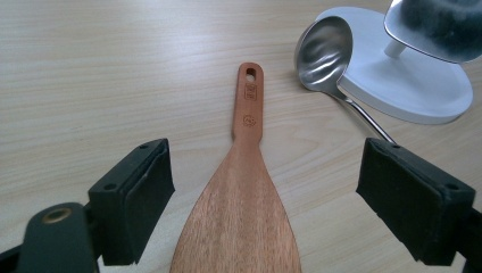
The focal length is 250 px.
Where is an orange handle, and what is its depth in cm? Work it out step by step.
Location: (248, 104)
Endpoints: (235, 102), (262, 103)
Size in pixels = sqrt((262 - 235)^2 + (103 - 102)^2) = 27 px
True size: about 2.4 cm
Depth = focal length * true size / size in pixels = 250 * 2.4 / 27 = 22.2 cm
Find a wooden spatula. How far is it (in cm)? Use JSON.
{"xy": [237, 239], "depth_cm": 14.7}
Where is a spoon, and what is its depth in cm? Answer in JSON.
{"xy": [325, 42], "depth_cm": 23.2}
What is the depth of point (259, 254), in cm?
14.5
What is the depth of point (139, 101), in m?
0.197
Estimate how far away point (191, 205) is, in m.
0.159
